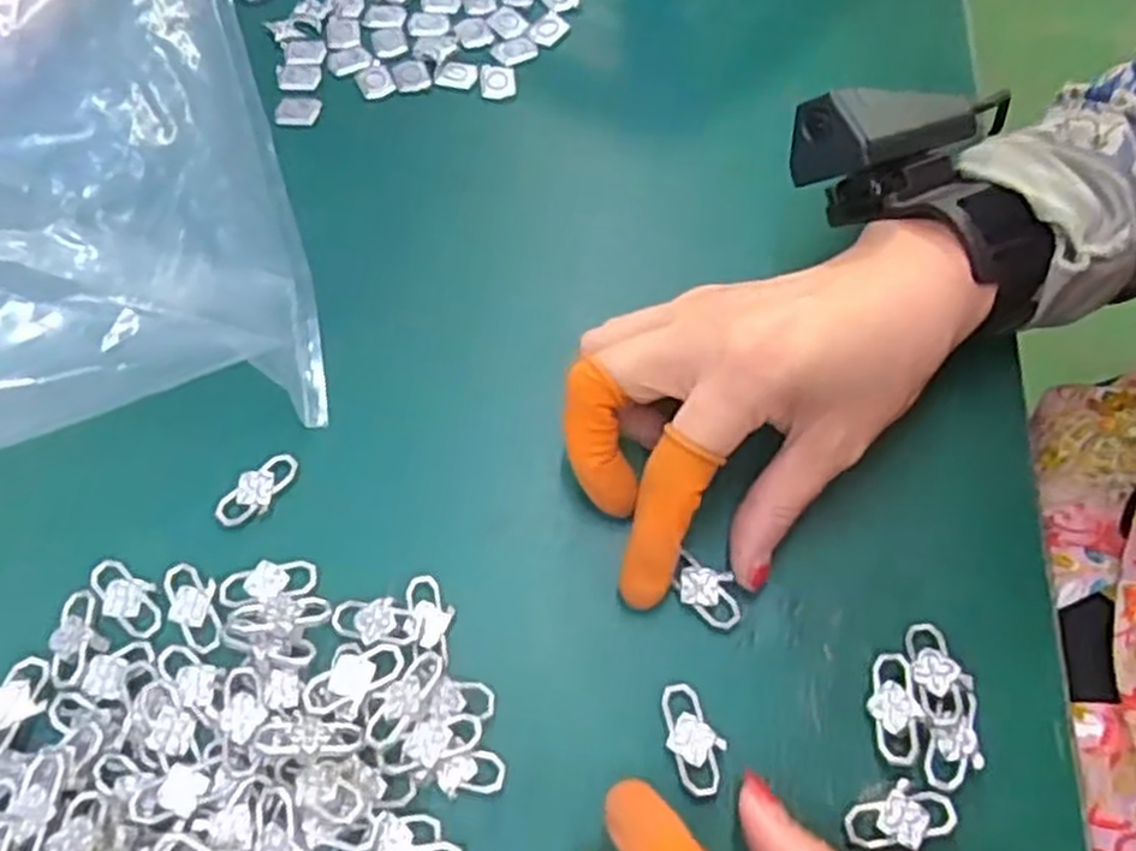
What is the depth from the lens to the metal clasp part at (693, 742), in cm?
26.6
